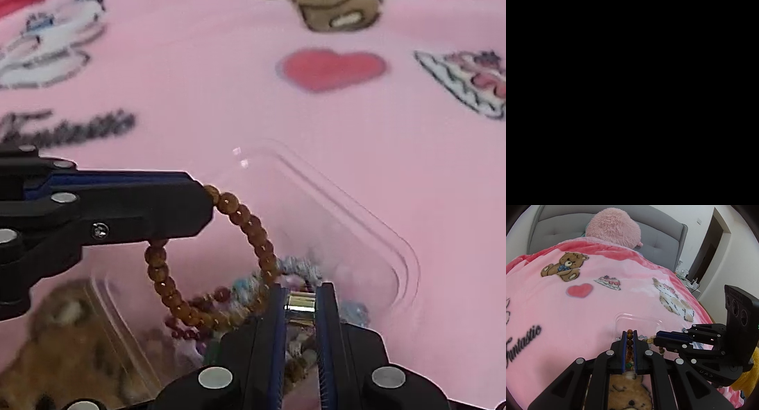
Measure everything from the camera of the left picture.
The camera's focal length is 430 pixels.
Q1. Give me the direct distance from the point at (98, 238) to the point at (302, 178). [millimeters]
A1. 153

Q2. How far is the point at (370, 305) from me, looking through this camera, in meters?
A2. 0.190

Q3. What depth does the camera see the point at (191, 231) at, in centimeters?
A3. 14.0

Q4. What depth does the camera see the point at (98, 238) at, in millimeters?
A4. 115

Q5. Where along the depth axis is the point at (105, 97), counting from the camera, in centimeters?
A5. 34.1

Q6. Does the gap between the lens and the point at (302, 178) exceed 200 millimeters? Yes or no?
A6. Yes

